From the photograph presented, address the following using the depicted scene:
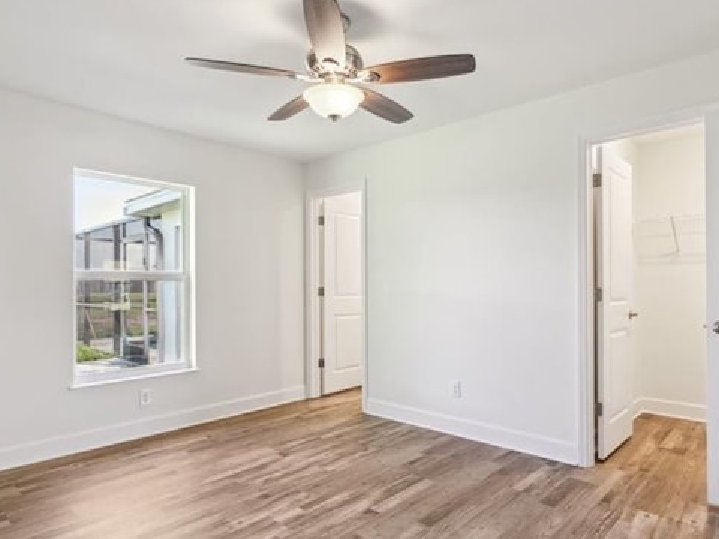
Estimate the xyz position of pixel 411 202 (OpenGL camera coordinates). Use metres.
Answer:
(0.44, 0.55, -4.00)

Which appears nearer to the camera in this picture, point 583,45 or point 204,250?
point 583,45

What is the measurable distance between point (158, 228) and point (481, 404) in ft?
9.73

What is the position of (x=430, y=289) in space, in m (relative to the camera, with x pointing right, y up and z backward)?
(0.58, -0.17, -3.86)

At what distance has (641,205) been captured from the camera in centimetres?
430

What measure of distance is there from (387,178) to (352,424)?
2.13m

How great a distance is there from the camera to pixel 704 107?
260 centimetres

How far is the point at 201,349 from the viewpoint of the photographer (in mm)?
4066

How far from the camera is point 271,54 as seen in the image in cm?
262

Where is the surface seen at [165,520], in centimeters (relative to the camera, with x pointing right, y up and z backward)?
(-97, -126, -234)

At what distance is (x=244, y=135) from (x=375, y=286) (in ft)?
5.56

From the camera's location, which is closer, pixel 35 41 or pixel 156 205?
pixel 35 41

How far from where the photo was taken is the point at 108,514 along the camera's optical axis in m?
2.42

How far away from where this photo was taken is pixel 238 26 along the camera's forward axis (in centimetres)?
236

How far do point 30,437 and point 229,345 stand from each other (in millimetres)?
1576

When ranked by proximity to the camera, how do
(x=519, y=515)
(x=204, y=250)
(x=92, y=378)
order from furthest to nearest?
(x=204, y=250) → (x=92, y=378) → (x=519, y=515)

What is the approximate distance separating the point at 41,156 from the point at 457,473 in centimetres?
343

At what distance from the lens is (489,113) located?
11.5ft

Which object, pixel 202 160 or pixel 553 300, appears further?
pixel 202 160

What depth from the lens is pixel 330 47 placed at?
6.51 ft

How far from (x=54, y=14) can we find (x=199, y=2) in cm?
70

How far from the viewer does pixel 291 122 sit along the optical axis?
369 centimetres

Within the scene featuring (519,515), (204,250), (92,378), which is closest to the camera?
(519,515)
